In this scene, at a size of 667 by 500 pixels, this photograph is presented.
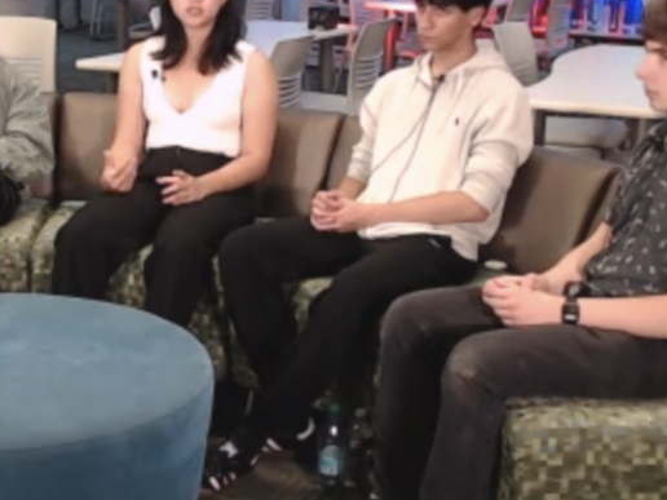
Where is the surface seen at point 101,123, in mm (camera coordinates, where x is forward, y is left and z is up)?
(4167, 739, 404)

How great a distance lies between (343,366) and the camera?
3279 millimetres

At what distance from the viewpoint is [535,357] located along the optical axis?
2792 mm

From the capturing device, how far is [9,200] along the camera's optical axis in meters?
3.82

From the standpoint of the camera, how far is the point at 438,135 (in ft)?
11.3

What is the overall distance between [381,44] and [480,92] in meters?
2.86

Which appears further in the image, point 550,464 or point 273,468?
point 273,468

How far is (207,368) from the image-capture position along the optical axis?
2.75m

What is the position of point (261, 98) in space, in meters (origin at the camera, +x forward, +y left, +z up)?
(3.79, 0.20, 0.43)

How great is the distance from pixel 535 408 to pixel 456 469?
8.0 inches

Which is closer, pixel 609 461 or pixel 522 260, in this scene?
pixel 609 461

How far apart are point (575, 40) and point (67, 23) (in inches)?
194

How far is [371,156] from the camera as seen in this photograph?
3.62 metres

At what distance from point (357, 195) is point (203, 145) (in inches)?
19.8

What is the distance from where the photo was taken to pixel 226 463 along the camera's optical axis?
3.33 meters

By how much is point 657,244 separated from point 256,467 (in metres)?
1.25

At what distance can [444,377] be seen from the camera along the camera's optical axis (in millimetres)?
2842

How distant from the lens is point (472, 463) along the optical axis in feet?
9.18

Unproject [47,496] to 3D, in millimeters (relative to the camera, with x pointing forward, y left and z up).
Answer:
(2369, 517, -448)

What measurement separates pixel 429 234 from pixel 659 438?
89 cm
